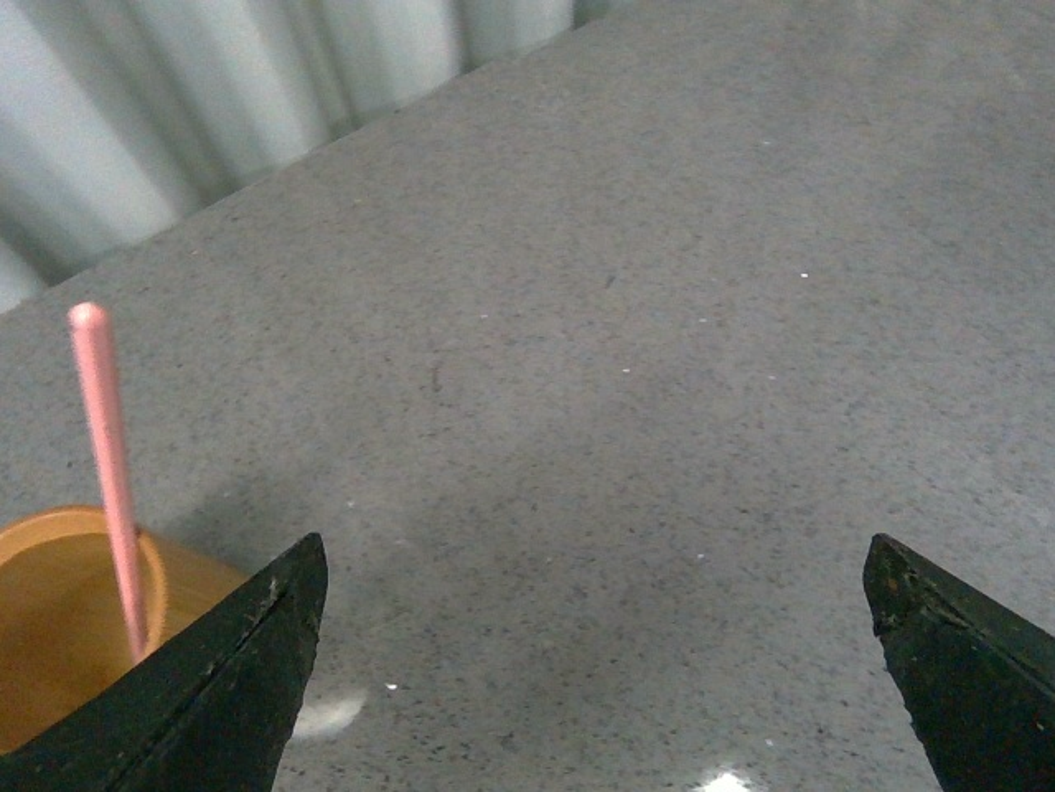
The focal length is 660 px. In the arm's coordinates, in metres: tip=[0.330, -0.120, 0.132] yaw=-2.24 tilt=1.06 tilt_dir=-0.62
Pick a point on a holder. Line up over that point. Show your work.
Holder: pixel (58, 619)
Where the gripper would land: (583, 708)
Offset right in the image: about -0.198 m
Offset up in the image: about 0.020 m
Image right, in the arm's axes = (cos(yaw), sin(yaw)) = (cos(-2.24), sin(-2.24)) = (-0.620, -0.784)
Image up, in the arm's axes = (-sin(yaw), cos(yaw)) = (0.784, -0.620)
Move = offset right * image right + offset up * image up = -0.198 * (-0.620, -0.784) + 0.020 * (0.784, -0.620) = (0.138, 0.143) m
Target = tip + move = (0.330, -0.120) + (0.138, 0.143) = (0.468, 0.023) m
Distance to move = sqrt(0.138^2 + 0.143^2) = 0.199 m
Already lined up (within 0.02 m)? 0.199 >= 0.02, so no
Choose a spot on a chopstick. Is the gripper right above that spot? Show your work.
Chopstick: pixel (107, 464)
Where the gripper would land: (583, 708)
Offset right in the image: about -0.130 m
Offset up in the image: about 0.044 m
Image right, in the arm's axes = (cos(yaw), sin(yaw)) = (cos(-2.24), sin(-2.24)) = (-0.620, -0.784)
Image up, in the arm's axes = (-sin(yaw), cos(yaw)) = (0.784, -0.620)
Move = offset right * image right + offset up * image up = -0.130 * (-0.620, -0.784) + 0.044 * (0.784, -0.620) = (0.115, 0.075) m
Target = tip + move = (0.330, -0.120) + (0.115, 0.075) = (0.445, -0.045) m
Distance to move = sqrt(0.115^2 + 0.075^2) = 0.137 m
Lined up (within 0.02 m)? 0.137 >= 0.02, so no
